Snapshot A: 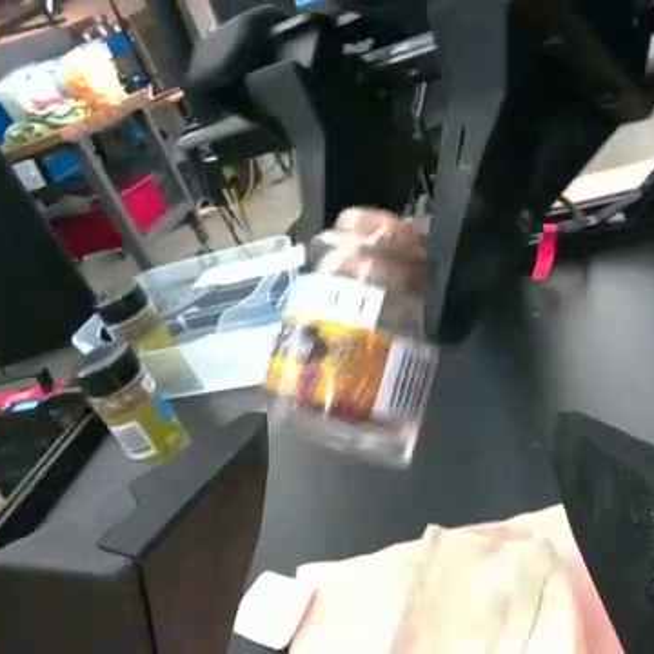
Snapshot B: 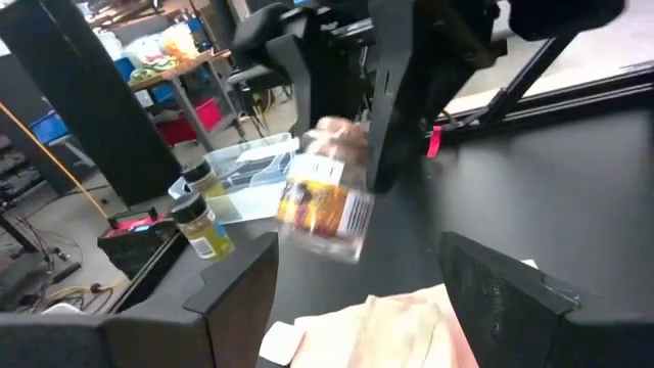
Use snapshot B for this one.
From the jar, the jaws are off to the right as seen in the photo.
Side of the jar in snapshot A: left.
